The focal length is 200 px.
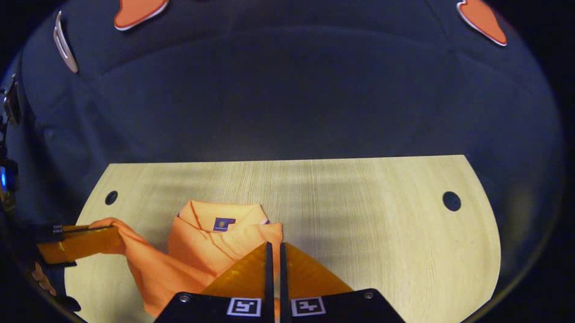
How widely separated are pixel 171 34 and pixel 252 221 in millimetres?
353

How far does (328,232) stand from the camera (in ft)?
0.960

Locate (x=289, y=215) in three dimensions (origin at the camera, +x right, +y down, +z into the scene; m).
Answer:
(0.005, 0.106, 0.324)

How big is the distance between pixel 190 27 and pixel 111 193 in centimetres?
52.2

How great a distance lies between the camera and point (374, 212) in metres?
0.313

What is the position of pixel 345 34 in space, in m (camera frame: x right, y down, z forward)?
(0.076, -0.178, 0.187)

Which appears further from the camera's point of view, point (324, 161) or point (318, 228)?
point (324, 161)

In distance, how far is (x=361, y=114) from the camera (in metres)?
0.309

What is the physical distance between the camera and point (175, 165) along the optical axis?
1.475 feet

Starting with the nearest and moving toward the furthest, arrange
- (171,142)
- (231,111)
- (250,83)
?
(250,83) → (231,111) → (171,142)

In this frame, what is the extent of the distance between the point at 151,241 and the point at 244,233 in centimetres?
20.0

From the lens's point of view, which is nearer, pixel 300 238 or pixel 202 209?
pixel 300 238

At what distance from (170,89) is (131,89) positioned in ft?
0.304

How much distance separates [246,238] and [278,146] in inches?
8.28

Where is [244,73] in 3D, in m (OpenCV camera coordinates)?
(-0.059, -0.144, 0.250)

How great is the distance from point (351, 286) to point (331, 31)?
38.6 centimetres

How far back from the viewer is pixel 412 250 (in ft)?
0.798

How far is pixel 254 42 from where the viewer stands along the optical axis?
8.09 inches

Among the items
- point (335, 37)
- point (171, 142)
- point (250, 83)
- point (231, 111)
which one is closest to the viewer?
point (335, 37)

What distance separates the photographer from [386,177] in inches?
14.57

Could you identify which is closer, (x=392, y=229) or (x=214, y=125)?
(x=392, y=229)

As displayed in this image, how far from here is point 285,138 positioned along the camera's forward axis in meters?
0.373

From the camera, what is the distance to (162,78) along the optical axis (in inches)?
9.60
